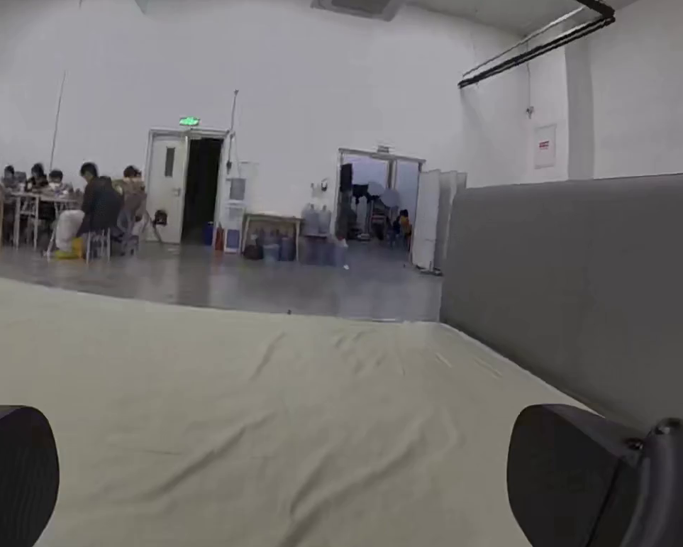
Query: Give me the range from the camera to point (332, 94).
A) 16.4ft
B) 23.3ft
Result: B
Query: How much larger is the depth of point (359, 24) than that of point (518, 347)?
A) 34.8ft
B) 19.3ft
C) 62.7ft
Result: B
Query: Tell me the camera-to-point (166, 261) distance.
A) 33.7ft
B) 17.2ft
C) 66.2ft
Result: B
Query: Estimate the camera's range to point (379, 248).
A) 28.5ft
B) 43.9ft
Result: A
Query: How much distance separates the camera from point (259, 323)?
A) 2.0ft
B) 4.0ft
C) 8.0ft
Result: B
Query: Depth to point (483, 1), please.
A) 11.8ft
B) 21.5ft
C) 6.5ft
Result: B
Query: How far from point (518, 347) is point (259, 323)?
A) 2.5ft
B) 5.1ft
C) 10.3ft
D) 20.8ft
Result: A
